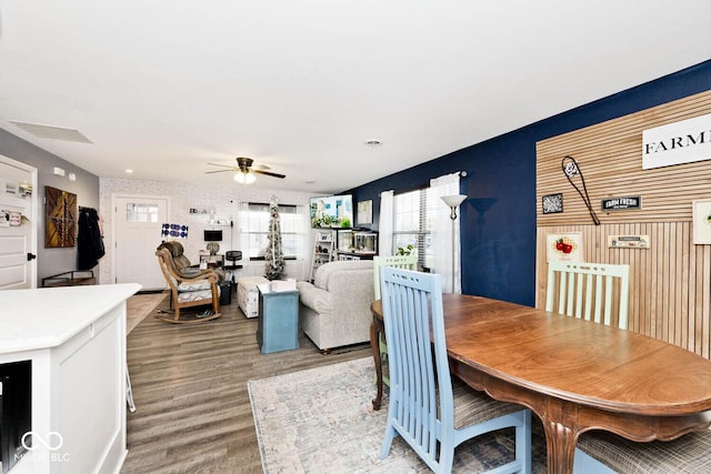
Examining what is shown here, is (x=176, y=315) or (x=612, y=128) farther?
(x=176, y=315)

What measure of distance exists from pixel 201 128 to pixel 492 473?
3.56 meters

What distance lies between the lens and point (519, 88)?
216cm

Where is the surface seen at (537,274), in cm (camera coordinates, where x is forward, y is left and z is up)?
(278, -179, -37)

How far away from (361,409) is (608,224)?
245 centimetres

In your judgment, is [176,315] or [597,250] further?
[176,315]

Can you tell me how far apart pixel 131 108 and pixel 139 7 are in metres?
1.42

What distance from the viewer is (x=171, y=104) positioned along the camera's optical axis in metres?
2.43

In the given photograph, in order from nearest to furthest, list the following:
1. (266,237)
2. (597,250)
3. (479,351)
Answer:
(479,351) → (597,250) → (266,237)

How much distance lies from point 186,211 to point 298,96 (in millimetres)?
5214

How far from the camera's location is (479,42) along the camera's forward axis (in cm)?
165

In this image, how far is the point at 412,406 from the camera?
140 cm

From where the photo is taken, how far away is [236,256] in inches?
248

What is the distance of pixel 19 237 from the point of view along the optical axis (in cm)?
323

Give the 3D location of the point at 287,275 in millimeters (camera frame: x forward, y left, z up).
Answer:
(7152, 1731, -985)

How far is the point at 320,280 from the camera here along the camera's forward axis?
3.08 m

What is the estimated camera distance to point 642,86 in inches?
83.1

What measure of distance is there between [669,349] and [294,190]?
6.77 m

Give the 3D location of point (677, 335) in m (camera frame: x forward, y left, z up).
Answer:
(1.95, -2.23, -0.68)

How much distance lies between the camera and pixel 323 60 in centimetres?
182

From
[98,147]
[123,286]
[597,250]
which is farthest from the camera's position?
[98,147]

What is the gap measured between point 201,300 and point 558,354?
4.44m
